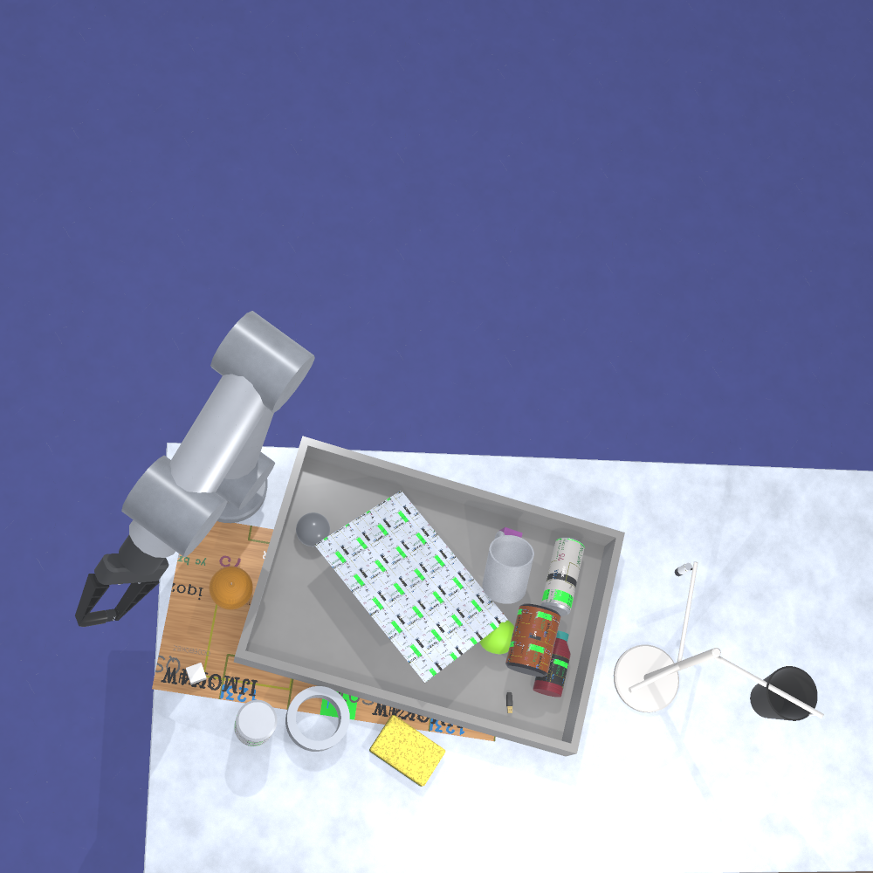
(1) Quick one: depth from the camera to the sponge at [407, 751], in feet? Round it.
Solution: around 7 feet
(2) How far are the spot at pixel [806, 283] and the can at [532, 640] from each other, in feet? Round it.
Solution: around 6 feet
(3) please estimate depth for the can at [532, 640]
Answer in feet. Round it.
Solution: around 7 feet
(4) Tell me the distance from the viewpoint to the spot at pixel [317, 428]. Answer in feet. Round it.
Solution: around 11 feet
